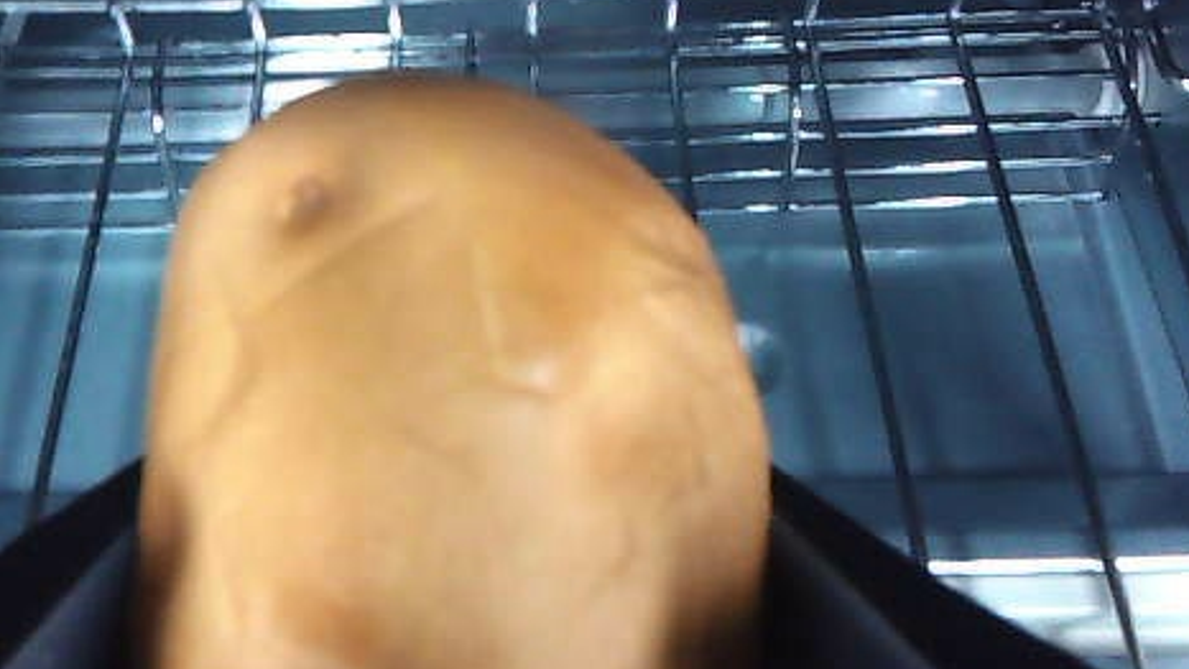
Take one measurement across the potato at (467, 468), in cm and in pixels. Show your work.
Physical size ≈ 5.2 cm
Opposite edges: (144, 468), (769, 468)
Apparent size = 769 − 144 = 625 px
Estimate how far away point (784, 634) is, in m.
0.110
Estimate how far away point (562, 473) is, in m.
0.083
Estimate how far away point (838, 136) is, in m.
0.233
